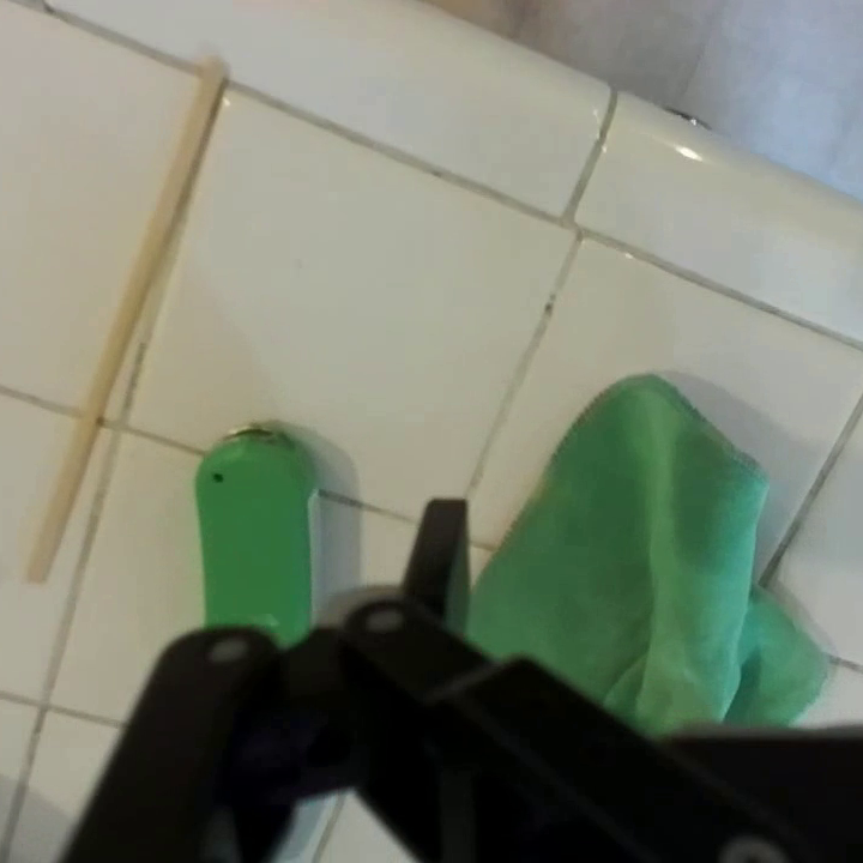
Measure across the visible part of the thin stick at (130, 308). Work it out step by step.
Physical span ≈ 18.0 cm
Opposite edges: (35, 583), (218, 60)
Apparent span = √((218 − 35)² + (583 − 60)²) = 554 px
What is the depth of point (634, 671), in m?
0.318
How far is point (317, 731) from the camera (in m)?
0.112
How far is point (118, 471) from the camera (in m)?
0.284
